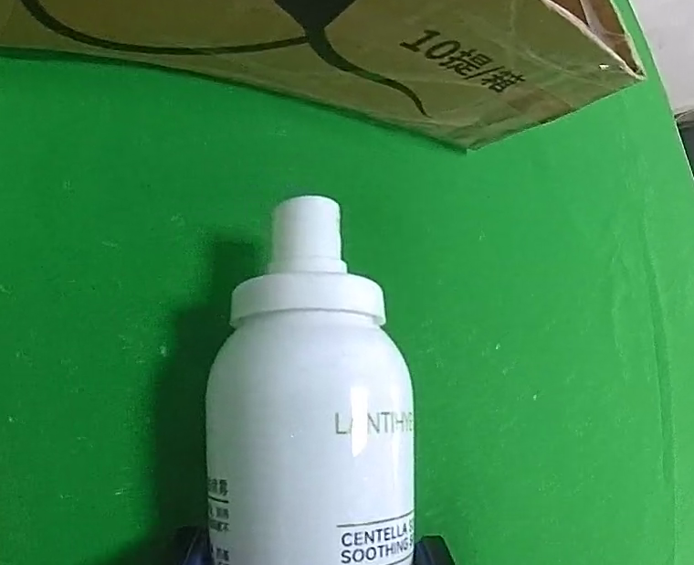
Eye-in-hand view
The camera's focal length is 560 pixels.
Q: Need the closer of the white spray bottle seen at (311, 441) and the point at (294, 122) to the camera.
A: white spray bottle seen at (311, 441)
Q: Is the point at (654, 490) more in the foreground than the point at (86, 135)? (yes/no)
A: no
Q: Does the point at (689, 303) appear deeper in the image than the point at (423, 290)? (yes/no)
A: yes
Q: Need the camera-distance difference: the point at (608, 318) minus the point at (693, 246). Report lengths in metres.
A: -0.175
